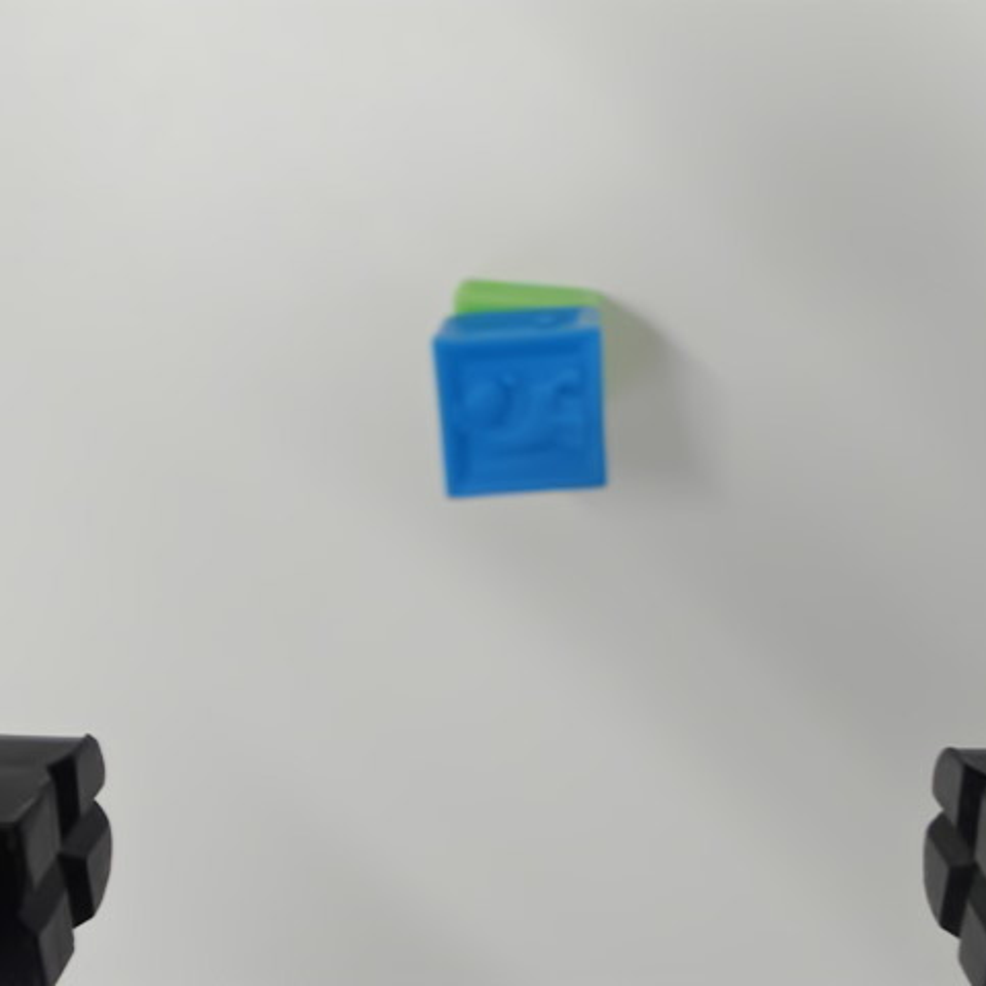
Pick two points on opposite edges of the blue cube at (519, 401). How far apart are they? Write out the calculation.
Real size ≈ 5.1 cm
Opposite edges: (440, 407), (600, 395)
Size in pixels = √((600 − 440)² + (407 − 395)²) = 160 px
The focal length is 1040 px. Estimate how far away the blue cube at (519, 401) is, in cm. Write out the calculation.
Distance from the camera = focal length × real size ÷ size in pixels = 1040 × 5.1 ÷ 160 = 33.1 cm
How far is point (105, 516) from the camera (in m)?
0.452
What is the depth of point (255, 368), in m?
0.433
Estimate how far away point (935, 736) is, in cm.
48.1
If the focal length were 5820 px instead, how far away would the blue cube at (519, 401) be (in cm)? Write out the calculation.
Distance from the camera = focal length × real size ÷ size in pixels = 5820 × 5.1 ÷ 160 = 185.5 cm
